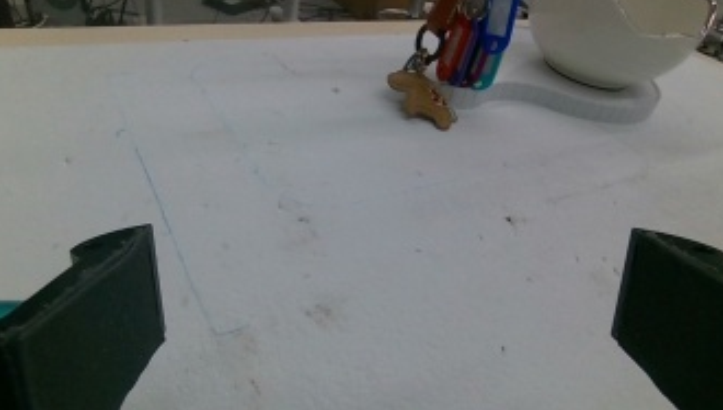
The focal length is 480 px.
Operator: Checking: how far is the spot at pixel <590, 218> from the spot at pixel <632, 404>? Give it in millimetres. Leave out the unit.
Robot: 121
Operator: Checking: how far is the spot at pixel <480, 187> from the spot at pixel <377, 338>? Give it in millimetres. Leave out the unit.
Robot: 133
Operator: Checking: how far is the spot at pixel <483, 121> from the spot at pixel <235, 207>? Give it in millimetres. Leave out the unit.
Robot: 202
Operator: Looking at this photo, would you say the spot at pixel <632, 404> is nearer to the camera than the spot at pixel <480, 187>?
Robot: Yep.
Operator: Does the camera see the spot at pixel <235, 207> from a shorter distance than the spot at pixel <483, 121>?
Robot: Yep.
